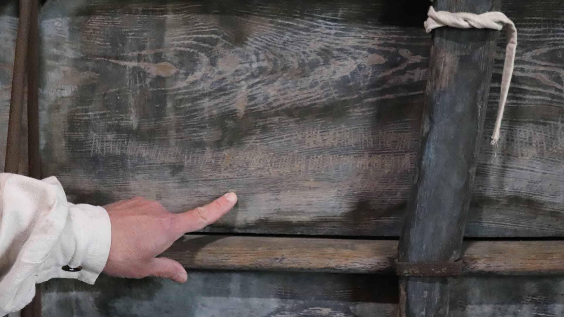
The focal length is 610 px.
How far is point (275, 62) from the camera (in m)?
0.87
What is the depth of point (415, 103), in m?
0.87
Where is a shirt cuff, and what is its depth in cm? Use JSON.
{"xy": [80, 245], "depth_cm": 76.1}
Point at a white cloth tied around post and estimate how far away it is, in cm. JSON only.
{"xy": [482, 24], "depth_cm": 74.0}
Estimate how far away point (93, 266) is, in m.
0.79
